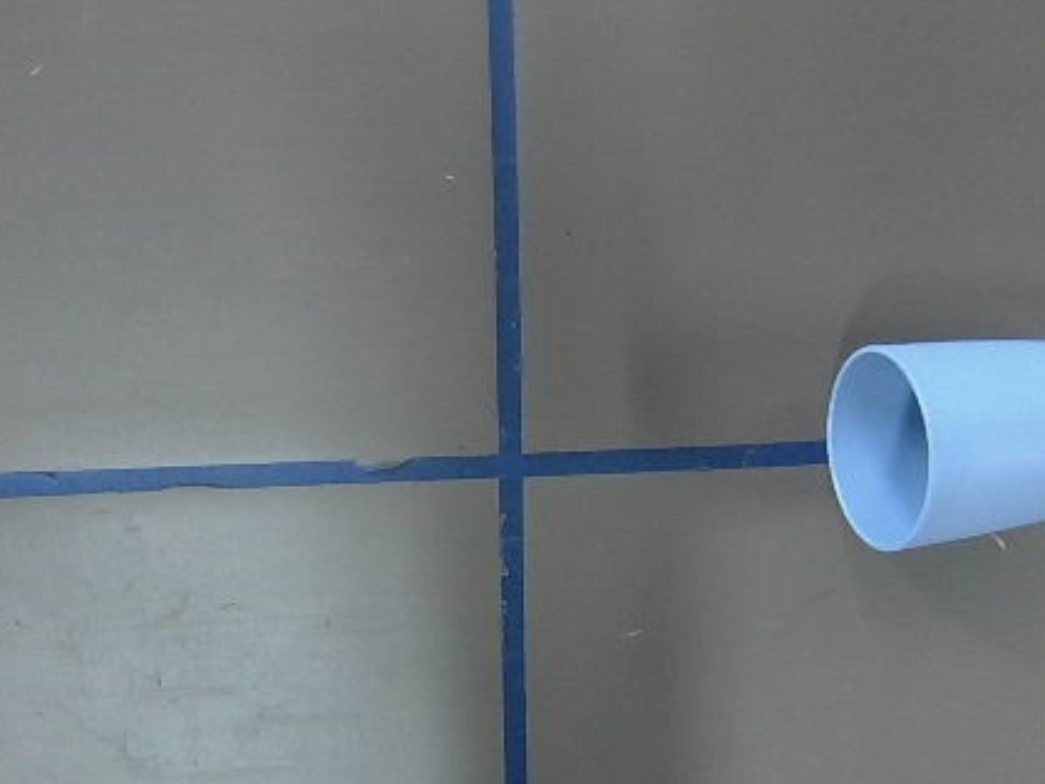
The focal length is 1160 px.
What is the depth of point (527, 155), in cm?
45.7
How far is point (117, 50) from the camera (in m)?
0.447
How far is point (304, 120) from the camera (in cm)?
45.3
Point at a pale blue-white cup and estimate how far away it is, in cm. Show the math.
Location: (959, 440)
Opposite edges: (995, 340), (1008, 526)
Apparent size = sqrt((1008 - 995)^2 + (526 - 340)^2) = 186 px
True size: about 7.1 cm
Distance = focal length * true size / apparent size = 1160 * 7.1 / 186 = 44.3 cm
